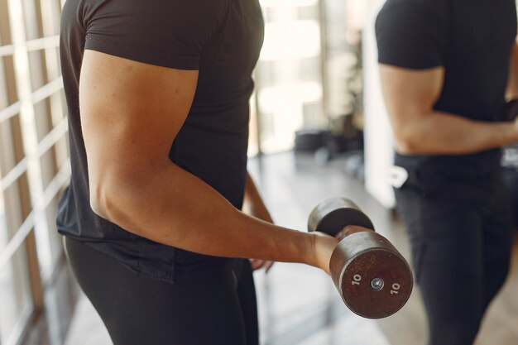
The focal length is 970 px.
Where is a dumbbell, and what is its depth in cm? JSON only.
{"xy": [362, 261], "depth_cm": 120.5}
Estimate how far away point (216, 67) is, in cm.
127.7
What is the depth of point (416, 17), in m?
1.785
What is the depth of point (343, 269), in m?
1.201
